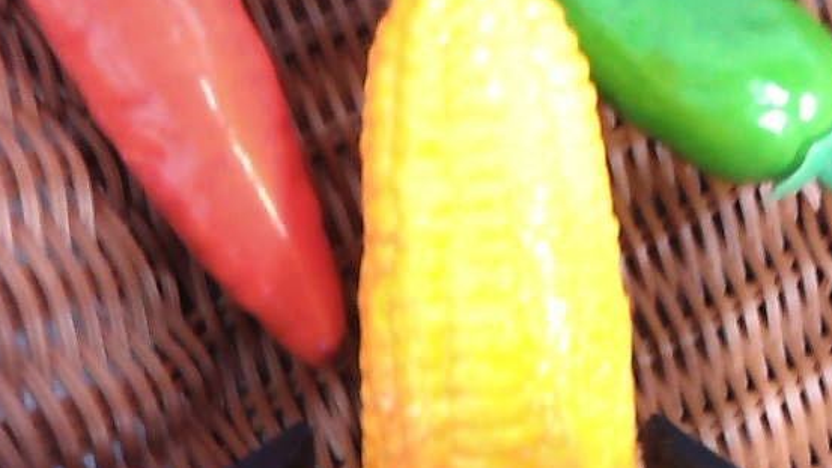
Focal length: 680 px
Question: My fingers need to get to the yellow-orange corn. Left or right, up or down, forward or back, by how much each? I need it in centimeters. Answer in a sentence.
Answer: Head 0cm to the right, 2cm up and 1cm back.

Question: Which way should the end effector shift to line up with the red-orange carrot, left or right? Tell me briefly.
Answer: Going by the photo, left.

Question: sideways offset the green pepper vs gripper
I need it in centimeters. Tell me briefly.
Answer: For the green pepper: 4cm to the right.

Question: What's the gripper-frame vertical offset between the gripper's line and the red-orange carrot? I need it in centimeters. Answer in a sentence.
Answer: Shift 5cm up to line up.

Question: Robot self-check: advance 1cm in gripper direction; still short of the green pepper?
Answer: Yes.

